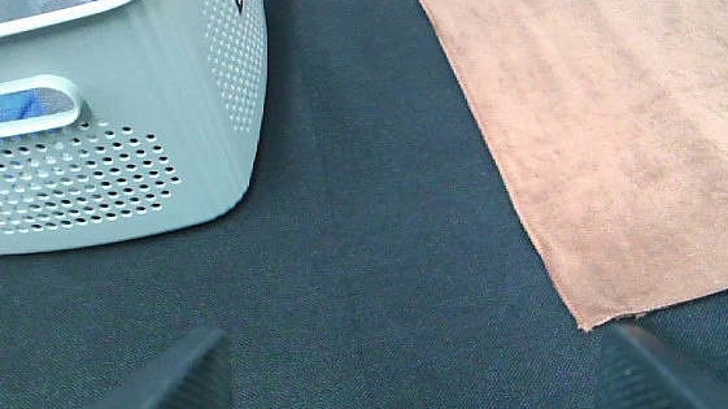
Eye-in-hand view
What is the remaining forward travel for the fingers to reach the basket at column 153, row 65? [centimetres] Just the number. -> 25.6
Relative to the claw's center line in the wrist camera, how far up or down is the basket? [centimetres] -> up: 1.9
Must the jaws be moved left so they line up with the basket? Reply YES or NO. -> YES
